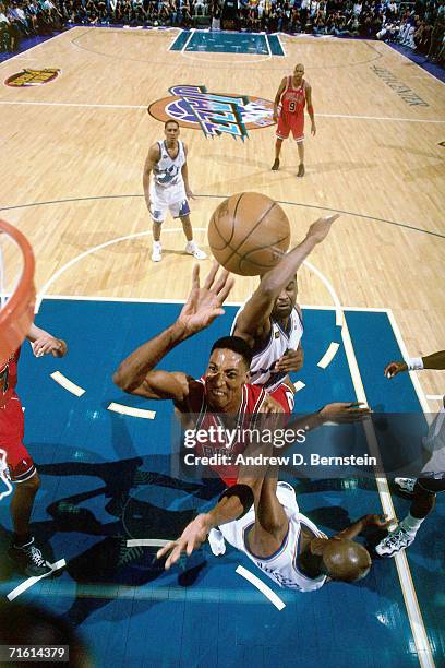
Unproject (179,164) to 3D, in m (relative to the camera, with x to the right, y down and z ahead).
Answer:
(-0.56, -2.21, 6.34)

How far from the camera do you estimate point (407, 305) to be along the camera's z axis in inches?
247

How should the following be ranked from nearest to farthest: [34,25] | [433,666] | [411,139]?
[433,666]
[411,139]
[34,25]

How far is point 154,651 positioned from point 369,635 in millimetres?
1419

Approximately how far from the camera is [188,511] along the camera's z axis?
12.6 feet

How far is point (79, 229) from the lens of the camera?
24.7ft

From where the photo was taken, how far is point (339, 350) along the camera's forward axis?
5.44 m

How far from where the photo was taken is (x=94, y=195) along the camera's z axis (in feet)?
27.9

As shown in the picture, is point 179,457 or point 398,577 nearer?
point 398,577

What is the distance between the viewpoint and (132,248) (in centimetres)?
718

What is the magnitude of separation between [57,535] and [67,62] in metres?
17.2

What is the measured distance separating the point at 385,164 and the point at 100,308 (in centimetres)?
726

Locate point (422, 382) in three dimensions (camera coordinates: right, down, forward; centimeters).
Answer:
(215, 52, 522)

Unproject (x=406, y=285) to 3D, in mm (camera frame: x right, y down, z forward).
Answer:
(2516, -664, 6656)

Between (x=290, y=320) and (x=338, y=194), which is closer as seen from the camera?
(x=290, y=320)

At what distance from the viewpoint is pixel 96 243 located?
723cm

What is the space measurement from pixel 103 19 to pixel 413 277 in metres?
23.6

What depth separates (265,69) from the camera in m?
16.7

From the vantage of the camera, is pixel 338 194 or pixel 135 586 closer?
pixel 135 586

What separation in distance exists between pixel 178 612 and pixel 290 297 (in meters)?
2.29

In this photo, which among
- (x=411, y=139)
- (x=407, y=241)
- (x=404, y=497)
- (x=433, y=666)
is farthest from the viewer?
(x=411, y=139)

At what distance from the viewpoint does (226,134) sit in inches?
446

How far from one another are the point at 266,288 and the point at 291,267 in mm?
180
